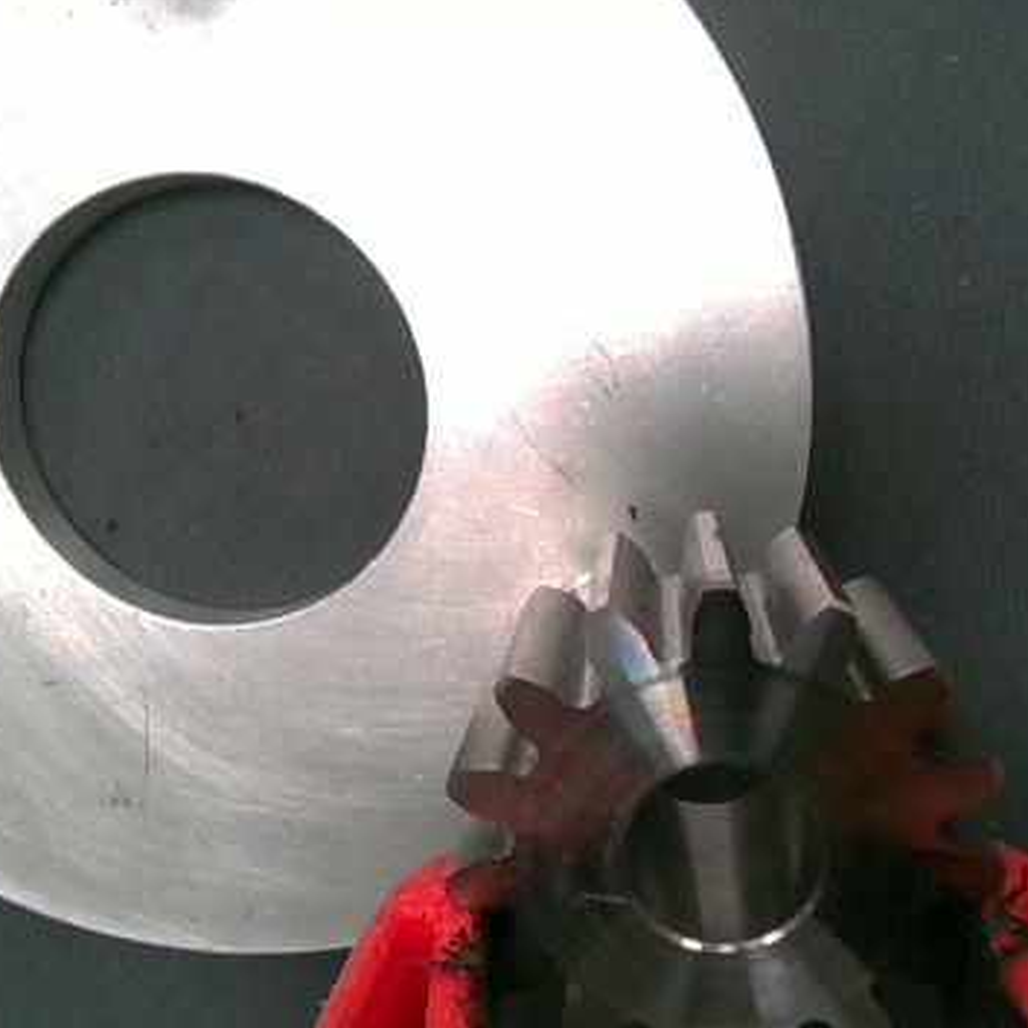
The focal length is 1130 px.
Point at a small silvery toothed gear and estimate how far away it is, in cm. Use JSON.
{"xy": [709, 784], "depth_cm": 8.2}
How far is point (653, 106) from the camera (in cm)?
11.9
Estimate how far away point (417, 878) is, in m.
0.088
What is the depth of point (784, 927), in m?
0.082
